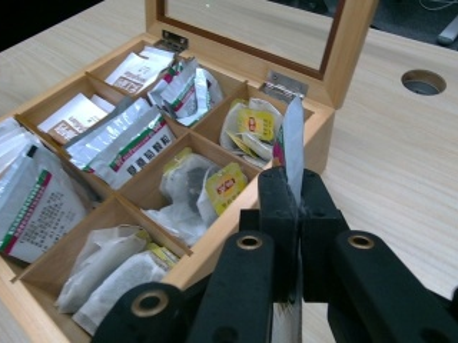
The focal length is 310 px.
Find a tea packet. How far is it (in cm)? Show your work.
Pixel: (35, 205)
Edge pixels: (0, 250), (63, 170)
Span in the image = √((63 − 0)² + (250 − 170)²) = 102 px
Physical span ≈ 6.4 cm
Depth = focal length × physical span ÷ span in the image = 310 × 6.4 ÷ 102 = 19.5 cm
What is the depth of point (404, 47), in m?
0.413
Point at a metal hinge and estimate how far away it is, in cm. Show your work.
Pixel: (281, 87)
Edge pixels: (279, 99), (289, 77)
Span in the image = √((289 − 279)² + (99 − 77)²) = 24 px
Physical span ≈ 2.0 cm
Depth = focal length × physical span ÷ span in the image = 310 × 2.0 ÷ 24 = 25.8 cm
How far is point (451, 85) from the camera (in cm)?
36.1
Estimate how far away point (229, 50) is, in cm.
27.8
